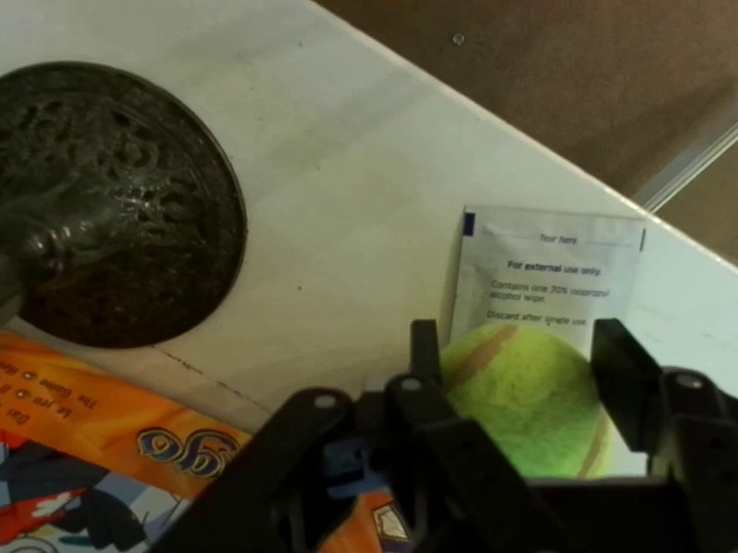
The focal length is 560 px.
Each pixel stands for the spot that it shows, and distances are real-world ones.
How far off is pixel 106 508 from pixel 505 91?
1.178m

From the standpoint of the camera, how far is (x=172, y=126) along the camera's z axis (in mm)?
177

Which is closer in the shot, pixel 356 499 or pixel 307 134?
pixel 356 499

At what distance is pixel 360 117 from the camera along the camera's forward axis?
0.179m

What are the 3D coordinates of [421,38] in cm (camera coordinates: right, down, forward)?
(10.8, -48.7, 114.8)

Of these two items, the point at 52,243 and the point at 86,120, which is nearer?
the point at 52,243

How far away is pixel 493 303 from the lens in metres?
0.196

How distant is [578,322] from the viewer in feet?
0.646

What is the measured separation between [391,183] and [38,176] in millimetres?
102

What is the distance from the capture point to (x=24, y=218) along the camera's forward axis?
5.95 inches

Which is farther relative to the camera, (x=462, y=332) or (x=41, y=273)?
(x=462, y=332)

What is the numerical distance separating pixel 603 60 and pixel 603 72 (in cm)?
2.4

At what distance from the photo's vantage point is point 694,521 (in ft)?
0.241

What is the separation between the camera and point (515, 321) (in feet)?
0.648

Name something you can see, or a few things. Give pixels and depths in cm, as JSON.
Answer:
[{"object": "alcohol wipe packet", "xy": [546, 264], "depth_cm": 19.1}, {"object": "dark metal candlestick", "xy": [98, 208], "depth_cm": 16.6}, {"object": "green ball", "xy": [523, 399], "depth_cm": 14.8}]

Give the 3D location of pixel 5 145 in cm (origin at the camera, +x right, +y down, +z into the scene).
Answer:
(-10.6, -3.8, 17.6)

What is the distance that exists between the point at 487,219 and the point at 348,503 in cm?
10.5

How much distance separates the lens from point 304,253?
7.63 inches
